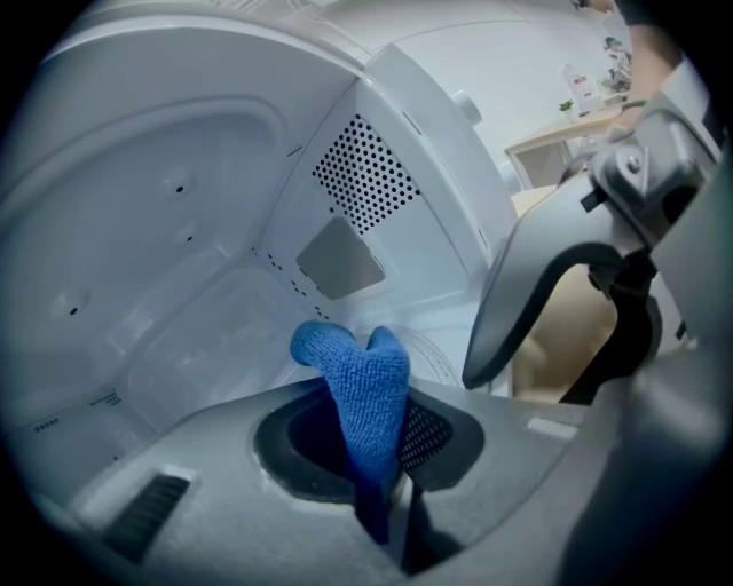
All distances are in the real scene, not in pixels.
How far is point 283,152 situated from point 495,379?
0.197m

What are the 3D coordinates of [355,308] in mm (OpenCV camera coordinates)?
(-13, 22, 208)

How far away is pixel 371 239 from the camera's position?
137mm

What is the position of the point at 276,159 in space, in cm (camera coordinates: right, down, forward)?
(-6.7, -9.7, 10.2)

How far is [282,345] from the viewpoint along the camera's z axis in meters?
0.254

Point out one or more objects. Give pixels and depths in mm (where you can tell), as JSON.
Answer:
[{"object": "cloth", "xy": [360, 382]}, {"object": "glass turntable plate", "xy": [424, 362]}, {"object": "flat grey waveguide cover", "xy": [339, 258], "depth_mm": 167}, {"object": "open microwave oven", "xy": [172, 230]}]

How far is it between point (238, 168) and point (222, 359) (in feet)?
0.779

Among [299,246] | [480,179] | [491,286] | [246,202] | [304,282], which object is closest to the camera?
[491,286]

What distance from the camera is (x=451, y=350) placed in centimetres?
11.5

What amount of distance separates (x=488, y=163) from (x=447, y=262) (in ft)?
0.268

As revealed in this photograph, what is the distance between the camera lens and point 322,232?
15.6 cm

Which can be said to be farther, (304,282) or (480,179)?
(304,282)

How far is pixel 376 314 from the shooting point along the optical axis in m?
0.193

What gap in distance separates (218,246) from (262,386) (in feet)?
0.667

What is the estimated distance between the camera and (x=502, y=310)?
64mm

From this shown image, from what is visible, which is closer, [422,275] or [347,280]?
[422,275]

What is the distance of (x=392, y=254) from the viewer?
13.6cm

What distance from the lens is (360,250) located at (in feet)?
0.488
